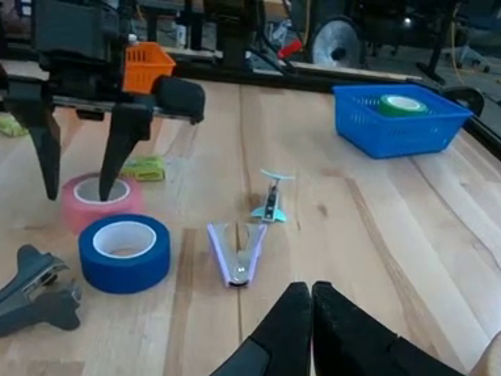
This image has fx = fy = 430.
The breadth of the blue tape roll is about 0.056m.
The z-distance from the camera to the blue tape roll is 0.297m.
